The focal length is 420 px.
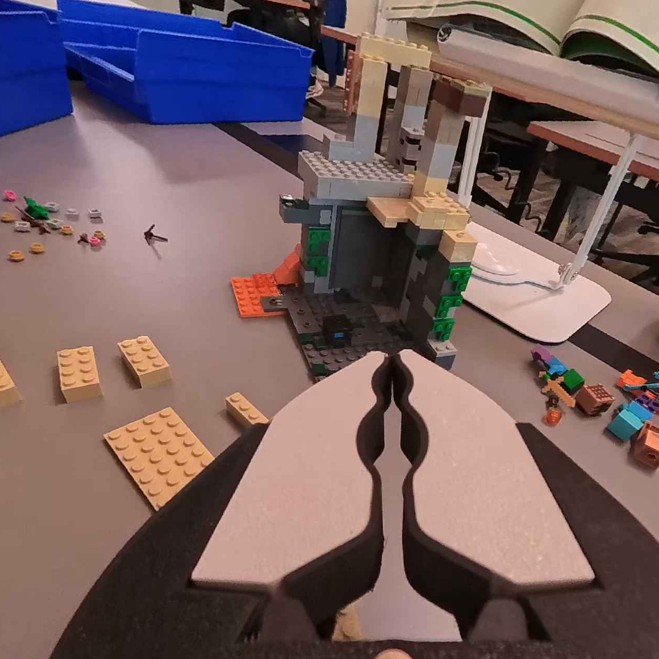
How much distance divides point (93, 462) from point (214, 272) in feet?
0.60

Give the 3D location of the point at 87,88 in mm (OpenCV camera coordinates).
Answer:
(-351, -351, 756)

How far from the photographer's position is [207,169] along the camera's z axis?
54.7cm

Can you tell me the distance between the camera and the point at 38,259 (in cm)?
34.5

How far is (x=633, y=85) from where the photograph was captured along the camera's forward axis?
0.26 meters

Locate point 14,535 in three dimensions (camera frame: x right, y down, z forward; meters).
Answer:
(-0.121, 0.083, 0.177)

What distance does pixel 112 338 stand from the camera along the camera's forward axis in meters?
0.28

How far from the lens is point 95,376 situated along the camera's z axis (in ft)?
0.78

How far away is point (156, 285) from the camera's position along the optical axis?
1.098ft

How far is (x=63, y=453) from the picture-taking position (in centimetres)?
21.0

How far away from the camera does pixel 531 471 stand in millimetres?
74

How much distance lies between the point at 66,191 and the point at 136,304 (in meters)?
0.20

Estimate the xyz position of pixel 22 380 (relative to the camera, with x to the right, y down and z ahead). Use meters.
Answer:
(-0.157, 0.031, 0.247)

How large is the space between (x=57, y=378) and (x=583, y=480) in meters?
0.26

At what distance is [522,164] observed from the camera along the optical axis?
6.187 ft

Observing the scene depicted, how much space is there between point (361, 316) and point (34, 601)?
23.3 centimetres
